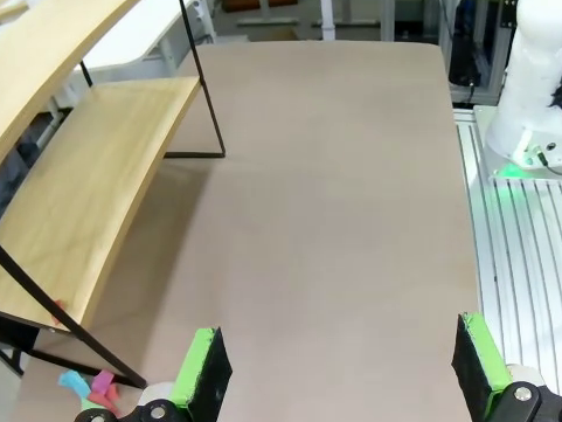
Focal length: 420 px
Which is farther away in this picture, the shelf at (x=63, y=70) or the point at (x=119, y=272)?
It's the point at (x=119, y=272).
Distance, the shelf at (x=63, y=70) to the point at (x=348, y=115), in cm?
They're about 53.4 centimeters apart.
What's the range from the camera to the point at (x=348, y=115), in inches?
I'd say 29.5 inches.
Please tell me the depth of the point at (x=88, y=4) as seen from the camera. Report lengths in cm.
I'd say 42.3 centimeters.
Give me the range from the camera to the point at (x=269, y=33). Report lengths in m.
Around 2.937 meters.
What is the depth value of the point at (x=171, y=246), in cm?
Maybe 61.0 centimeters.
